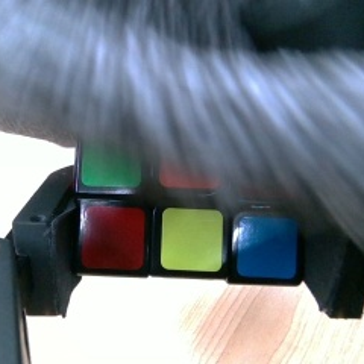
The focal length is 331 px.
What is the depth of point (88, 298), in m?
0.22
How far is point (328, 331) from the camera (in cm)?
16.6
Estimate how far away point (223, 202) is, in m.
0.08
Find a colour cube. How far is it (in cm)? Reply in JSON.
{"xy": [190, 228], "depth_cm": 8.2}
